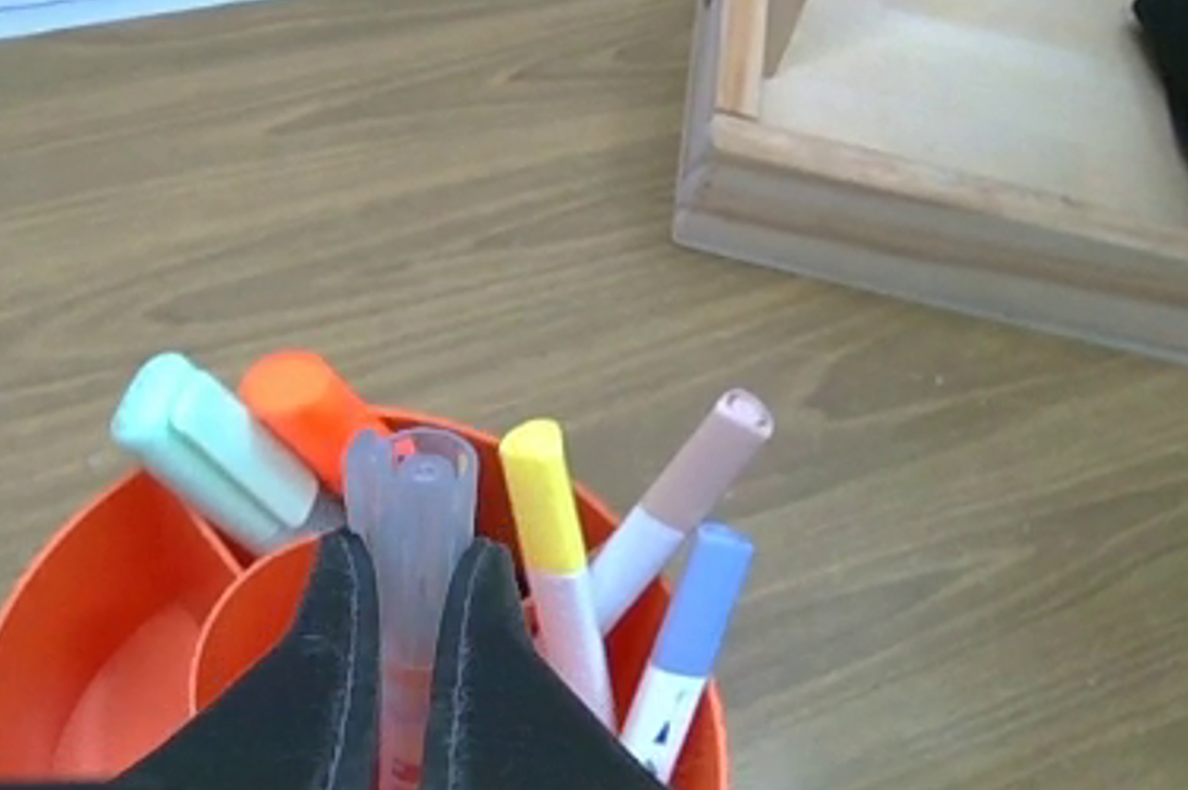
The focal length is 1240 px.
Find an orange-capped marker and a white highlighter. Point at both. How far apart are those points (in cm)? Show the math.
Orange-capped marker: pixel (295, 390), depth ≈ 25.1 cm
White highlighter: pixel (737, 421), depth ≈ 23.3 cm
Gap across the image ≈ 8.6 cm
Depth gap = 25.1 − 23.3 = 1.8 cm
Distance = √(gap across the image² + depth gap²) = √(8.6² + 1.8²) = 8.8 cm
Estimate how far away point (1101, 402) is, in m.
0.437
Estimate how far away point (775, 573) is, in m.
0.382
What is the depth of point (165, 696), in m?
0.307
